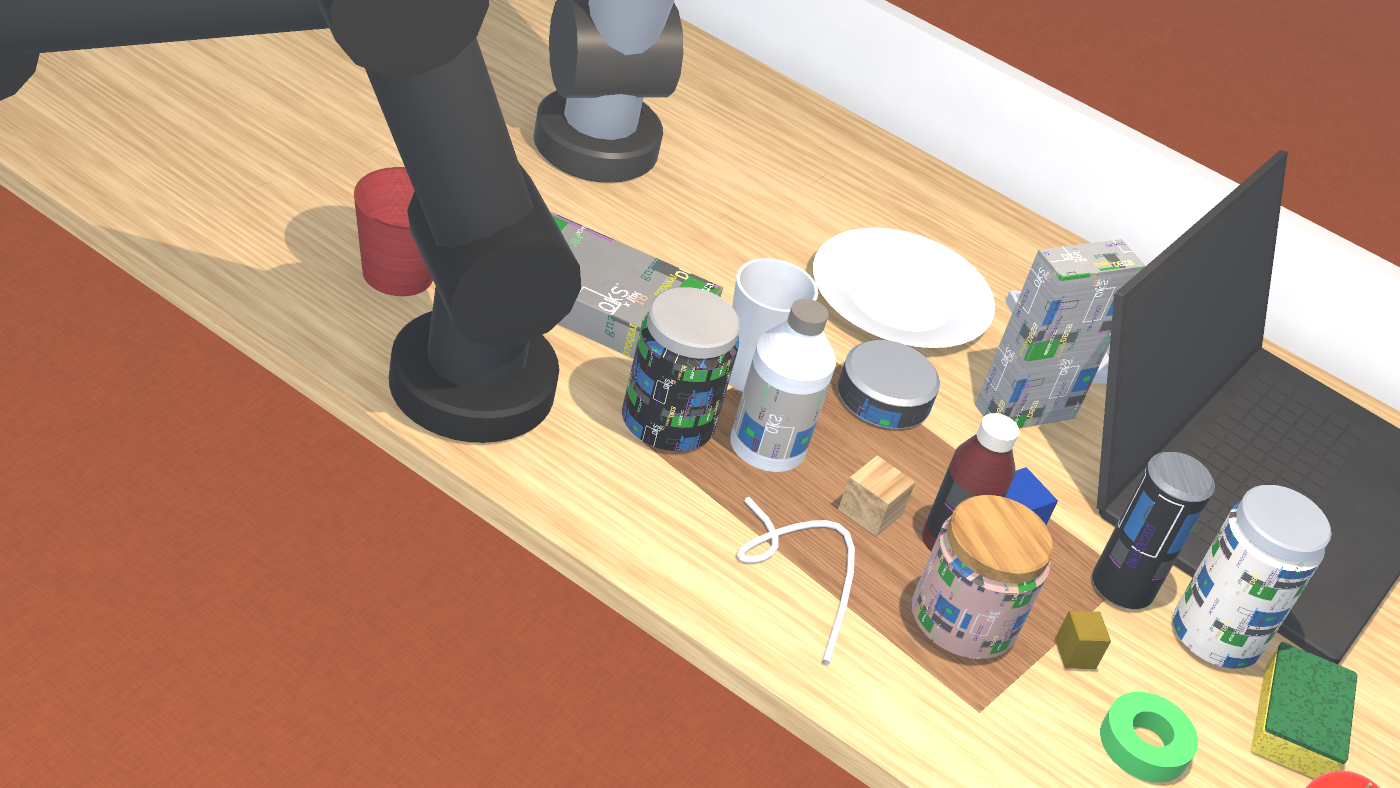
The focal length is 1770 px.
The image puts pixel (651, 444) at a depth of 145 centimeters.
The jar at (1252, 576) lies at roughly 133 centimeters from the camera.
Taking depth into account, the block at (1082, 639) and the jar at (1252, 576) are 14 centimeters apart.
